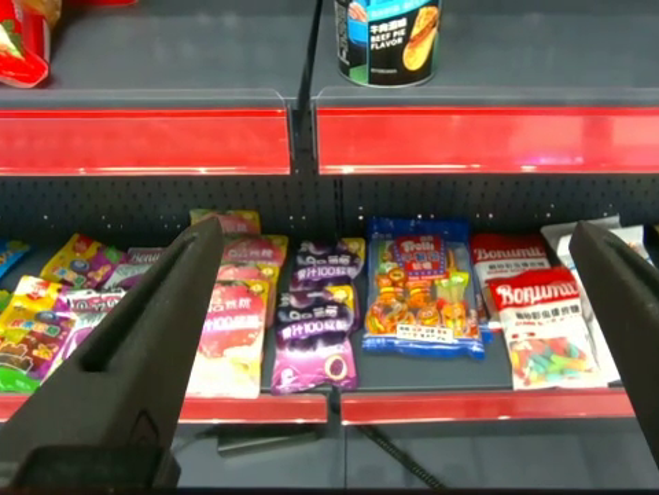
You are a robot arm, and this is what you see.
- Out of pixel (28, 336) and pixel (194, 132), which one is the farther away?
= pixel (28, 336)
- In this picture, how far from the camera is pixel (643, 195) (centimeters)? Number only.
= 69.4
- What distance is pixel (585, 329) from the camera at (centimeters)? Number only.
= 58.3
